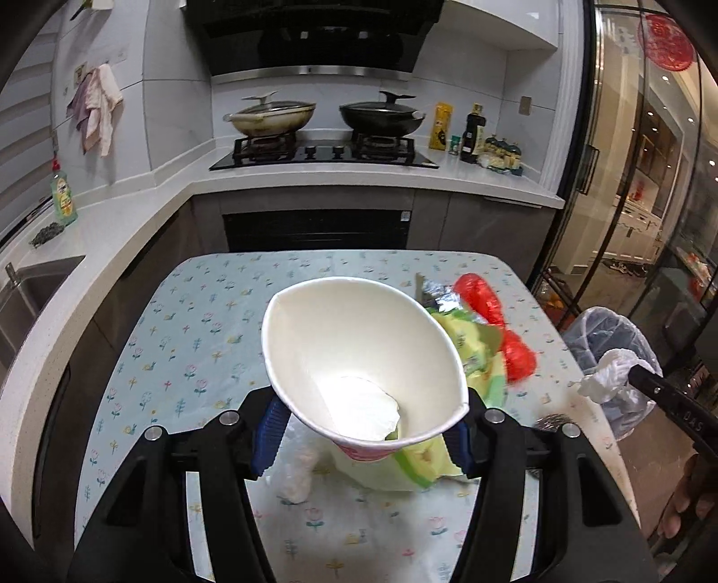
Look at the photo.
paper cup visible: Yes
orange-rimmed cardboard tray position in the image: Orange-rimmed cardboard tray not visible
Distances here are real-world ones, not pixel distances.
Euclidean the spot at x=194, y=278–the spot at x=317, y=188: 44.9 centimeters
